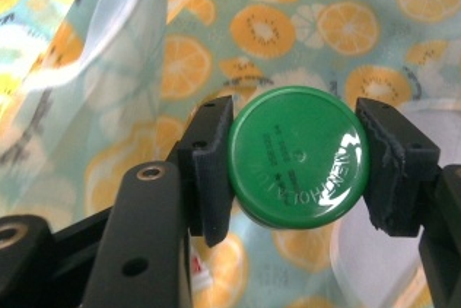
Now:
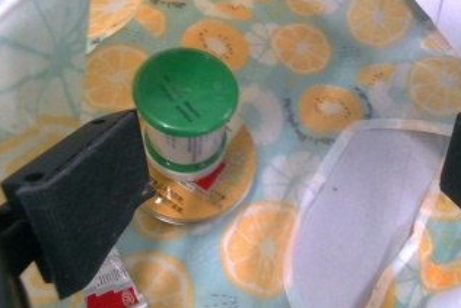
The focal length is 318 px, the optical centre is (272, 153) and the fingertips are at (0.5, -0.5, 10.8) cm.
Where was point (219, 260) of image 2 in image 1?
[271, 237]
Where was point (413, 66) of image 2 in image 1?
out of view
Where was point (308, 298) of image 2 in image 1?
[353, 273]
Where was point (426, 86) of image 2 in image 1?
out of view
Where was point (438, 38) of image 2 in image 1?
out of view
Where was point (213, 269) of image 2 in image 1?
[266, 244]
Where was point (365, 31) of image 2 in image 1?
[416, 6]
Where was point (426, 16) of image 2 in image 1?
out of view
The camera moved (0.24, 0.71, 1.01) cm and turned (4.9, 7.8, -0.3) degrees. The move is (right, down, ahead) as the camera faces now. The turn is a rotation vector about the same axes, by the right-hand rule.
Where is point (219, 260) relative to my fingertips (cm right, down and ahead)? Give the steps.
Same point in image 1: (271, 237)
Lens distortion: small
Without the rotation = (271, 237) rotated by (-4.9, -7.8, 0.3) degrees = (226, 268)
Disparity in y = 268 − 260 = 8 px, too small to triangulate
Estimated depth ≈ 17.1 cm
Right of the camera = (x − centre x) × depth / focal length = (219 − 272) × 17.1 / 318 = -2.9 cm
Down from the camera = (y − centre y) × depth / focal length = (260 − 153) × 17.1 / 318 = 5.8 cm
Offset = (right, down, depth) − fingertips = (-2.9, 5.8, 17.1) − (0.5, -0.5, 10.8) = (-3.4, 6.3, 6.3) cm
Between the fingers? no
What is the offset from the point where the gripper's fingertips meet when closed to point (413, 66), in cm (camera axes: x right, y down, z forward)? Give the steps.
Same point in image 1: out of view, so can't triangulate
Estimated depth ≈ 23.6 cm
Right of the camera = (x − centre x) × depth / focal length = (413 − 272) × 23.6 / 318 = 10.5 cm
Down from the camera = (y − centre y) × depth / focal length = (66 − 153) × 23.6 / 318 = -6.5 cm
Offset = (right, down, depth) − fingertips = (10.5, -6.5, 23.6) − (0.5, -0.5, 10.8) = (10.0, -6.0, 12.8) cm
Between the fingers? no
